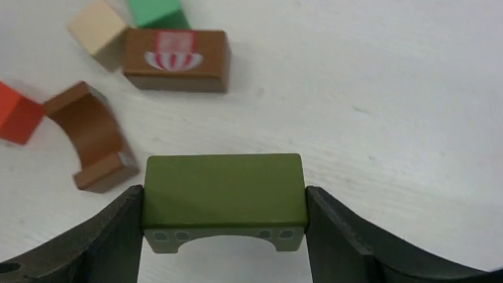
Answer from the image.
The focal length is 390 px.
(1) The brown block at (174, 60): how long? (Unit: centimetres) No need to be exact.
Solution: about 6cm
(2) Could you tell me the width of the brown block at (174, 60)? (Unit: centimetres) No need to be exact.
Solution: about 4cm
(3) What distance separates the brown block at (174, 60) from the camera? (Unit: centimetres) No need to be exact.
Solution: about 22cm
